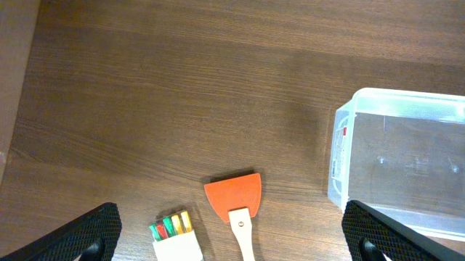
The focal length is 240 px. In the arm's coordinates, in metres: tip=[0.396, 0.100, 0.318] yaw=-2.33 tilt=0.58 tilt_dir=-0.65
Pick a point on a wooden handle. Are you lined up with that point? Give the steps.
Wooden handle: at (240, 216)
Where the gripper would land: (245, 171)
Offset right in the picture ≈ -0.008 m
Offset up in the picture ≈ -0.075 m
Picture right, in the arm's axes = (cos(yaw), sin(yaw)) = (cos(-2.33), sin(-2.33)) = (-0.688, -0.725)
Picture up, in the arm's axes = (-sin(yaw), cos(yaw)) = (0.725, -0.688)
Move = offset right * picture right + offset up * picture up = -0.008 * (-0.688, -0.725) + (-0.075) * (0.725, -0.688) = (-0.049, 0.057) m
Target = tip + move = (0.396, 0.100) + (-0.049, 0.057) = (0.347, 0.157) m
Distance to move = sqrt((-0.049)^2 + 0.057^2) = 0.075 m
Lined up (within 0.02 m)? 0.075 >= 0.02, so no
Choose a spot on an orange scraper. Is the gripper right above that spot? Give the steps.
Orange scraper: at (233, 193)
Where the gripper would land: (245, 171)
Offset right in the picture ≈ -0.019 m
Offset up in the picture ≈ -0.036 m
Picture right, in the arm's axes = (cos(yaw), sin(yaw)) = (cos(-2.33), sin(-2.33)) = (-0.688, -0.725)
Picture up, in the arm's axes = (-sin(yaw), cos(yaw)) = (0.725, -0.688)
Move = offset right * picture right + offset up * picture up = -0.019 * (-0.688, -0.725) + (-0.036) * (0.725, -0.688) = (-0.013, 0.039) m
Target = tip + move = (0.396, 0.100) + (-0.013, 0.039) = (0.383, 0.139) m
Distance to move = sqrt((-0.013)^2 + 0.039^2) = 0.041 m
Lined up (within 0.02 m)? 0.041 >= 0.02, so no
